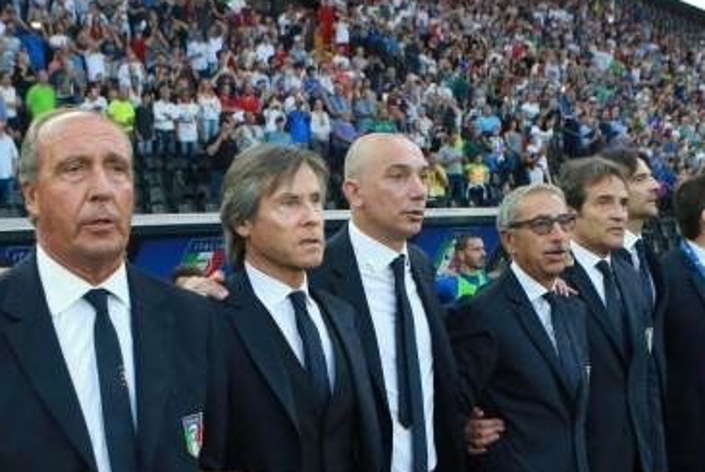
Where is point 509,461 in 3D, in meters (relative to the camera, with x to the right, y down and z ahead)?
(0.48, 0.69, 3.28)

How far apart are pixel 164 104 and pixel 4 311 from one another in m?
12.2

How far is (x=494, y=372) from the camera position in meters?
3.36

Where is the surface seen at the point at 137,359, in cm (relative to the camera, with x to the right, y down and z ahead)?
(-42, 24, 214)

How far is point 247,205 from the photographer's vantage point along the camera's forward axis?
274 centimetres

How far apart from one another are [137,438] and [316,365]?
716 mm

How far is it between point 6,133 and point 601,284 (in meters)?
9.04

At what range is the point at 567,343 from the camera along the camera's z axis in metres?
3.42

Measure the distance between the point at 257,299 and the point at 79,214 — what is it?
73cm

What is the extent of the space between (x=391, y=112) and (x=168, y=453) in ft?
53.5

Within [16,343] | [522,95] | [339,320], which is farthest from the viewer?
[522,95]

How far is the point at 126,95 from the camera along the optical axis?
14512mm

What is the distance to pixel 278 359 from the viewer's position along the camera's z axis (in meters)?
2.65

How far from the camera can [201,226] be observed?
22.3ft

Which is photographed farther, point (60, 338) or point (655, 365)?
point (655, 365)

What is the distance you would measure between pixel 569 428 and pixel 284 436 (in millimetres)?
1116

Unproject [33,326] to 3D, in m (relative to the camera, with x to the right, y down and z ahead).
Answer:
(-0.60, 0.17, 2.04)

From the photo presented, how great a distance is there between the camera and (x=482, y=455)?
3310 mm

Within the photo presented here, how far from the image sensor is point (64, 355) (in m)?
2.07

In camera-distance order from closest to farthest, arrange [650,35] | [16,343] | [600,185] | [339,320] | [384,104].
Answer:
[16,343] < [339,320] < [600,185] < [384,104] < [650,35]

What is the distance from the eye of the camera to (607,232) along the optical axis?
3903mm

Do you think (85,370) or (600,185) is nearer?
(85,370)

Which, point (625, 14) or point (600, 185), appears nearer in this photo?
point (600, 185)
